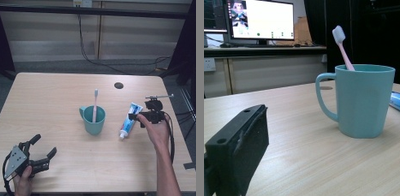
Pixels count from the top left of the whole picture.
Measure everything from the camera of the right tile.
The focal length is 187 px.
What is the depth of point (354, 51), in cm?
159.9
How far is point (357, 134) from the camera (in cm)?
27.5
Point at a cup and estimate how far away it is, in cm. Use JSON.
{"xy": [363, 100], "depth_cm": 25.3}
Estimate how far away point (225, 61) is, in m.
1.341
